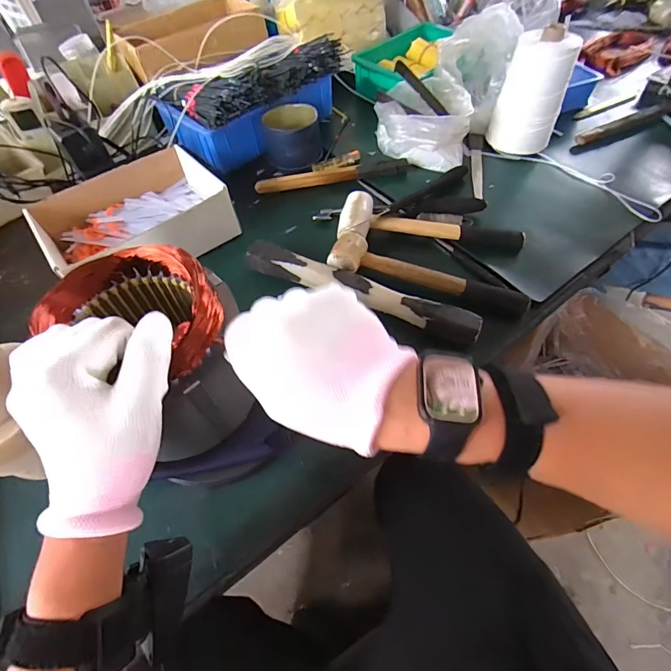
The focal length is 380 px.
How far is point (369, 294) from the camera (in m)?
0.475
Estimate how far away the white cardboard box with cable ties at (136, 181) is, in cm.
55.8
